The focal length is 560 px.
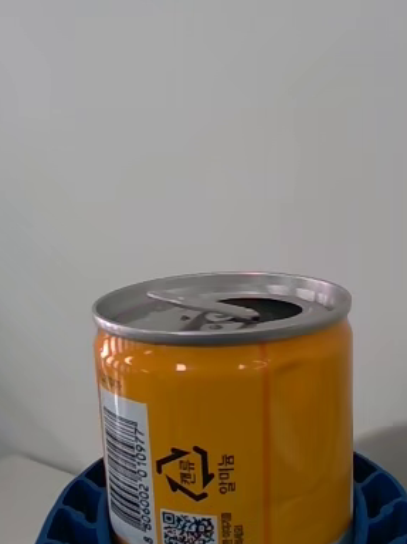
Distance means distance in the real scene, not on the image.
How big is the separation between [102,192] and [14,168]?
0.090 metres

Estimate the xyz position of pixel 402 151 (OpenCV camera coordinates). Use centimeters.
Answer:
(9.6, -5.9, 26.7)

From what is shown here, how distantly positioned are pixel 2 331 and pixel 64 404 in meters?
0.100

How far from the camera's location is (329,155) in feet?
0.955

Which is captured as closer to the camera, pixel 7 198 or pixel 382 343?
pixel 382 343

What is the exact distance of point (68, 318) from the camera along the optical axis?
20.20 inches

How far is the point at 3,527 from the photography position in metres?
0.666

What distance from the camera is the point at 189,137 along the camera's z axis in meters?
0.342

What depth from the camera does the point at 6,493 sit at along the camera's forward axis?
72.4cm

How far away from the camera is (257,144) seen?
315 mm

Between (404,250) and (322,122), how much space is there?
8.0cm

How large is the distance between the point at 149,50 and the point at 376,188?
155 mm

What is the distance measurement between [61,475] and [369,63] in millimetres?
636

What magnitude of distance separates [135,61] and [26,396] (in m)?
0.431

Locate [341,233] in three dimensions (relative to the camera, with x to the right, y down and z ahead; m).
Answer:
(0.077, -0.021, 0.308)

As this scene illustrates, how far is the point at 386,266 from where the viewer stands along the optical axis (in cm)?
30.1

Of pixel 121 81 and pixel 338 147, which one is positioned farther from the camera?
pixel 121 81

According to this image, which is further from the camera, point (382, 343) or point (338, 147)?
point (382, 343)

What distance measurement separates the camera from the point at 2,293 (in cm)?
55.5

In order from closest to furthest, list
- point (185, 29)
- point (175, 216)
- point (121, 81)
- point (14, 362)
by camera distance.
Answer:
point (185, 29) → point (121, 81) → point (175, 216) → point (14, 362)

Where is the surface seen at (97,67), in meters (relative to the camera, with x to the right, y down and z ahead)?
(-0.067, -0.129, 0.359)

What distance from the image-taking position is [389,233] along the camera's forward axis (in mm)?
292

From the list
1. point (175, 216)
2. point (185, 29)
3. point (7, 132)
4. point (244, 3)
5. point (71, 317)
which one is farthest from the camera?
point (71, 317)
